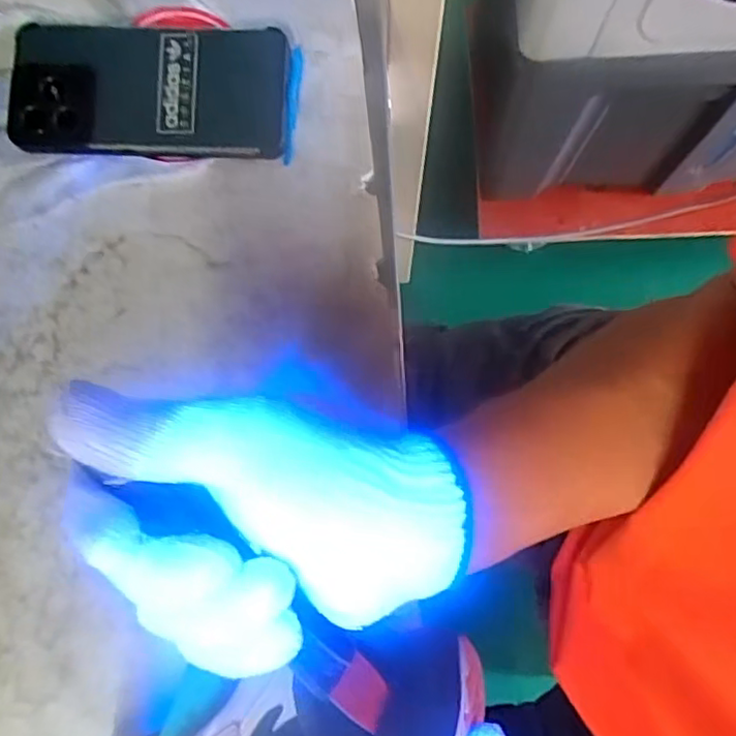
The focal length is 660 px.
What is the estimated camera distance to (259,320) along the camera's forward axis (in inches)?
15.28

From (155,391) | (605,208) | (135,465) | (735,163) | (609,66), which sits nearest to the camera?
(135,465)

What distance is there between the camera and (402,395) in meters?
0.380

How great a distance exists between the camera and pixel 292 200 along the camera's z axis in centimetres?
40.4

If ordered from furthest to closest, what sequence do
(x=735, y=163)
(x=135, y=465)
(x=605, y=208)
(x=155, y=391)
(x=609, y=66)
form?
(x=605, y=208)
(x=735, y=163)
(x=609, y=66)
(x=155, y=391)
(x=135, y=465)

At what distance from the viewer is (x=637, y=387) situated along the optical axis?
0.300 meters

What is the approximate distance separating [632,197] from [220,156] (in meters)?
0.850

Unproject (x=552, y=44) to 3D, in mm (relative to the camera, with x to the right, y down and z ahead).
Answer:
(193, -338, 689)

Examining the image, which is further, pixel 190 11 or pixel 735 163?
pixel 735 163

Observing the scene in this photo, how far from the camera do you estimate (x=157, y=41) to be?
389 millimetres

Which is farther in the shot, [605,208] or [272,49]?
[605,208]

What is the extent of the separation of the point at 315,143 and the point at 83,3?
16.7 centimetres

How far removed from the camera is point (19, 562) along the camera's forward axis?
35.8 centimetres

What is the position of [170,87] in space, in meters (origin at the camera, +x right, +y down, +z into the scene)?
(-0.118, -0.167, 0.390)

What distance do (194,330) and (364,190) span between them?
0.442 feet

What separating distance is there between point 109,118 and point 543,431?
0.308m

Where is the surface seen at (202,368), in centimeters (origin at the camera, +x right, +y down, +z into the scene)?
(-9.6, 0.0, 38.0)

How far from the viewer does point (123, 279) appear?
1.290 ft

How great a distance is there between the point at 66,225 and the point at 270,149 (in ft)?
0.430

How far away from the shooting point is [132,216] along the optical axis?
39.5 cm

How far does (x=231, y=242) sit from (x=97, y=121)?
0.106 metres

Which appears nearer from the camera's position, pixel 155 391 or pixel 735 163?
pixel 155 391

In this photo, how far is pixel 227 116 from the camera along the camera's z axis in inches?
15.45
